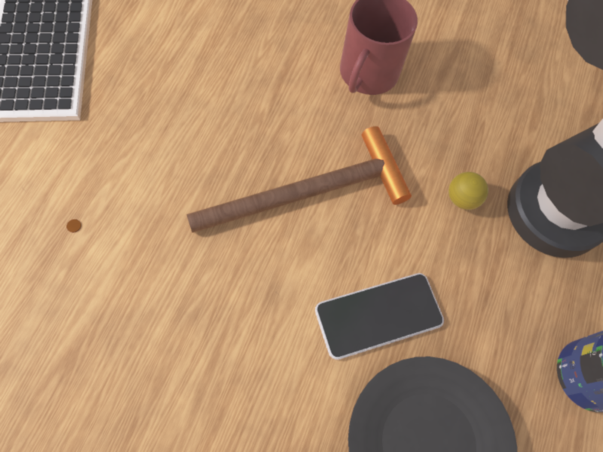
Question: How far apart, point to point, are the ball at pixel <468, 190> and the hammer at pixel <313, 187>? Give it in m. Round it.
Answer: 0.20 meters

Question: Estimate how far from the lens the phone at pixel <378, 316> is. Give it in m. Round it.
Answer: 0.67 meters

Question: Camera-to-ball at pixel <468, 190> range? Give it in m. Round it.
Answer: 0.70 meters

